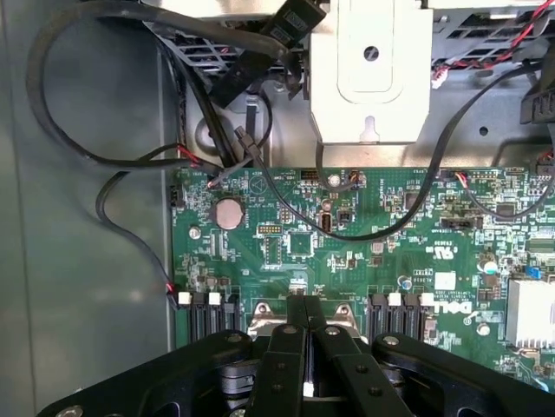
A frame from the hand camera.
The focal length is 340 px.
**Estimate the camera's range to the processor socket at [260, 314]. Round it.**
Maybe 0.24 meters.

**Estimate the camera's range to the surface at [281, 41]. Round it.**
Maybe 0.14 meters.

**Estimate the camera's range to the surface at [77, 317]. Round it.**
Maybe 0.14 meters.

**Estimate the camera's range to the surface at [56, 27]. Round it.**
Maybe 0.12 meters.

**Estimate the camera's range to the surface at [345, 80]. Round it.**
Maybe 0.14 meters.

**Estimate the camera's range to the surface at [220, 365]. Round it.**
Maybe 0.10 meters.

